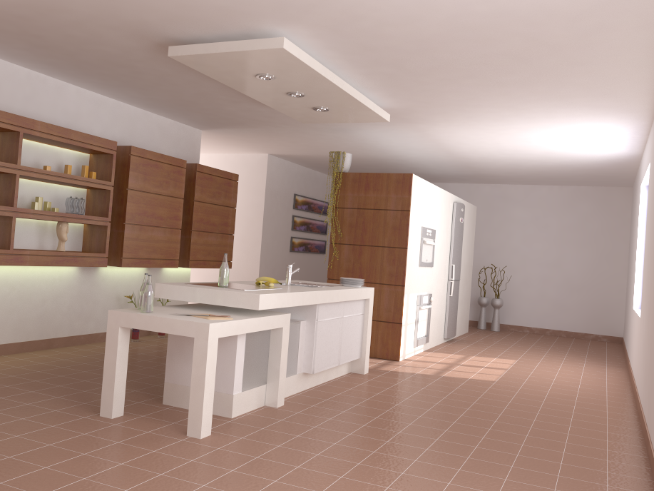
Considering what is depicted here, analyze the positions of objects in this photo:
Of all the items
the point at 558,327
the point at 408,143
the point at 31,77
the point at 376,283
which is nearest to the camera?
the point at 31,77

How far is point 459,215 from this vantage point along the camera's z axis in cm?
869

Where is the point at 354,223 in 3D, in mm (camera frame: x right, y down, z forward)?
(306, -240, 6973)

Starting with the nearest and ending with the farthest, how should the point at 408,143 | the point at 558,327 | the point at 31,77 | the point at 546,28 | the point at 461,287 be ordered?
the point at 546,28 → the point at 31,77 → the point at 408,143 → the point at 461,287 → the point at 558,327

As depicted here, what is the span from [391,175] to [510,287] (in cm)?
493

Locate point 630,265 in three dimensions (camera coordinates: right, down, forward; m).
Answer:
(4.26, 0.27, 8.91)

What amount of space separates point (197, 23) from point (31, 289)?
3055 mm

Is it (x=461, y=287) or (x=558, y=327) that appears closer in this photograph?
(x=461, y=287)

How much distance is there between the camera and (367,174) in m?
6.93

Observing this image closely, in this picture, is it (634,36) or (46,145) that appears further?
(46,145)

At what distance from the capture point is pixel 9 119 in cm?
492

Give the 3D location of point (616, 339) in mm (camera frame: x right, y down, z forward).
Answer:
(4617, 1495, 10149)

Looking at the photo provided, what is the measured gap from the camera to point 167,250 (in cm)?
683

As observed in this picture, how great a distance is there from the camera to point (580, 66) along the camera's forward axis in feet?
14.3

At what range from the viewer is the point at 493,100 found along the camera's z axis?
213 inches

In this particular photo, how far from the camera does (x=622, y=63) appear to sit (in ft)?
13.9

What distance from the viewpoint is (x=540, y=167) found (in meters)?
8.83

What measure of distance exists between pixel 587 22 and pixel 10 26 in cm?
376

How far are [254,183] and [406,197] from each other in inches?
133

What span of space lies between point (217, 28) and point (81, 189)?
2691 mm

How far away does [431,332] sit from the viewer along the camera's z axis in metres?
7.93

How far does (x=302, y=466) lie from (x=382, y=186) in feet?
13.5

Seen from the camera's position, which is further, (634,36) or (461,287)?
(461,287)
